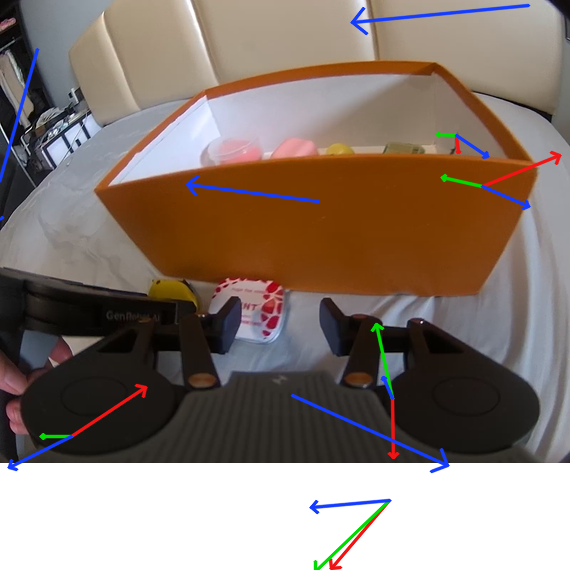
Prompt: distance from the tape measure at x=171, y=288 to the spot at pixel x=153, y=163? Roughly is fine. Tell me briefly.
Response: Best guess: 0.12 m.

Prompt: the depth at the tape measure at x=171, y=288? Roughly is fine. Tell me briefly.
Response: 0.20 m or so.

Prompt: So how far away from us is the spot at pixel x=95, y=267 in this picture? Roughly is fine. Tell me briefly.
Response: 0.28 m, roughly.

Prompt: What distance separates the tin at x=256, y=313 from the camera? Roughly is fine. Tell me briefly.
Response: 0.18 m, roughly.

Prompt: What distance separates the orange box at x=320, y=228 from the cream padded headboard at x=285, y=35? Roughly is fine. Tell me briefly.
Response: They're about 0.59 m apart.

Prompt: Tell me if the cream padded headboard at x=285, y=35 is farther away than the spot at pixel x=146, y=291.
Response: yes

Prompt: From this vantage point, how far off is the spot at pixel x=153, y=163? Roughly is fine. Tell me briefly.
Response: It's 0.23 m away.

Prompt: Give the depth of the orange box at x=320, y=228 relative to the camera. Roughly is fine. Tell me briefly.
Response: I'd say 0.14 m.

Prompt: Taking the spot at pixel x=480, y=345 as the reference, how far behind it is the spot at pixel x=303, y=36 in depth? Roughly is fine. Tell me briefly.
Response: Looks like 0.35 m.

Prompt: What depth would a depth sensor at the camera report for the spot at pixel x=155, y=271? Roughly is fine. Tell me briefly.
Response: Estimated at 0.25 m.

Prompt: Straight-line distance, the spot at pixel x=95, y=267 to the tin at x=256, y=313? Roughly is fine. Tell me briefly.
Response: ~0.25 m

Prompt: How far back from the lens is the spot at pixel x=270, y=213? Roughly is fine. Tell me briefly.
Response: The camera is 0.14 m from the spot at pixel x=270, y=213.

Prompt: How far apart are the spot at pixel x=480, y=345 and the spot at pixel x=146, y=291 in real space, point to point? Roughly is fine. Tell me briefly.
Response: 0.29 m or so.

